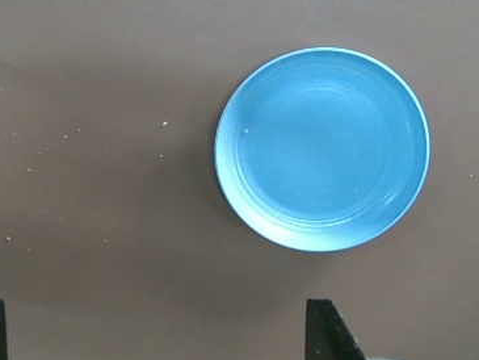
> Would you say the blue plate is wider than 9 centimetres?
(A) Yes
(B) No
(A) Yes
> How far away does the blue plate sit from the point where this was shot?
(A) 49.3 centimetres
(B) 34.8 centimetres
(A) 49.3 centimetres
